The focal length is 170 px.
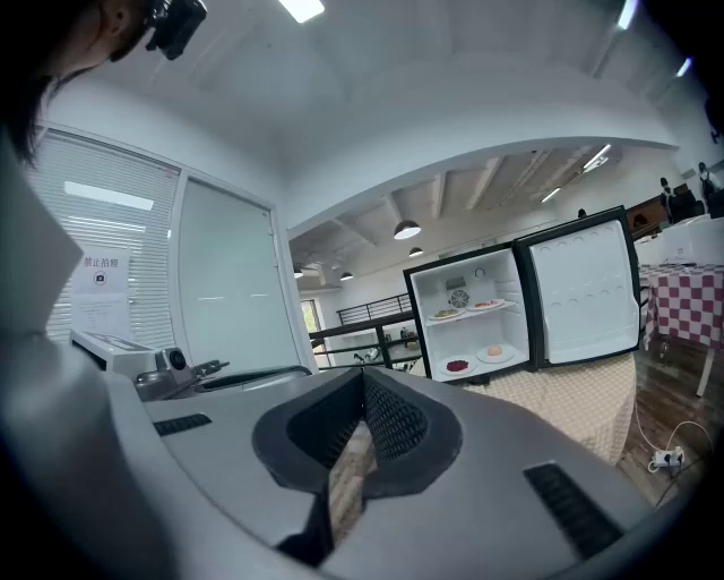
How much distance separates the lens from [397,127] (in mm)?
1347

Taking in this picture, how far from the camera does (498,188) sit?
3.538 metres

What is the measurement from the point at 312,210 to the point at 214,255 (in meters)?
1.045

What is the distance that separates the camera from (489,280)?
0.676 metres

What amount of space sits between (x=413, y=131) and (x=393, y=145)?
0.831 ft

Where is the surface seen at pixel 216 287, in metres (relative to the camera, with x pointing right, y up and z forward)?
(-1.042, -0.011, 1.001)

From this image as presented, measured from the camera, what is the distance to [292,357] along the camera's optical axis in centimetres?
144.6

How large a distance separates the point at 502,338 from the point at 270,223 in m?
2.082

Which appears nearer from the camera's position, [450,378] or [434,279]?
[450,378]

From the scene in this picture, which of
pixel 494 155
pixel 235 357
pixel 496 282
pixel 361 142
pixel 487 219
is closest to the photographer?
pixel 496 282

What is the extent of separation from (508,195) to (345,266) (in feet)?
17.985

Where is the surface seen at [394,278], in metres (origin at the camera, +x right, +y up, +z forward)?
(0.996, 0.243, 5.415)

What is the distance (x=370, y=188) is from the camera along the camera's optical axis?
1.460 meters

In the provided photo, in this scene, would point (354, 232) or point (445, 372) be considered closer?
point (445, 372)

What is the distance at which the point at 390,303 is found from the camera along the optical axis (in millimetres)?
5428

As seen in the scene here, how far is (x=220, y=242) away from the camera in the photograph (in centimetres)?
108.3

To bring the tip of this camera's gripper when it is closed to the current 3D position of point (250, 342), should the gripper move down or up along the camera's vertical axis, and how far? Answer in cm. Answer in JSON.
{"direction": "down", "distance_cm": 38.1}

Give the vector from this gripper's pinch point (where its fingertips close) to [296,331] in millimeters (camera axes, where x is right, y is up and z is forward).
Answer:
(-622, -382, 1434)

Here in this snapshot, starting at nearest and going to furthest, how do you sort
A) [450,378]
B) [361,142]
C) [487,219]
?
[450,378] < [361,142] < [487,219]

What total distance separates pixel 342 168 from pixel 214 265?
1.482 metres

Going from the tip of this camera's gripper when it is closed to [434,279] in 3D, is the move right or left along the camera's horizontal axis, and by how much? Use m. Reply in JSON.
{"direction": "right", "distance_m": 0.341}

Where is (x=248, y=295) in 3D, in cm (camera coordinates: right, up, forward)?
(-92.3, -7.6, 122.7)

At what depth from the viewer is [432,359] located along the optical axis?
0.594 metres

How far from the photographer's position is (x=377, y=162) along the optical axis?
142.7 cm

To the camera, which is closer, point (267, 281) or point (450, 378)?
point (450, 378)

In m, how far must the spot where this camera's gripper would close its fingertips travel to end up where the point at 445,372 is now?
0.641

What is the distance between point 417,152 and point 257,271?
1790 mm
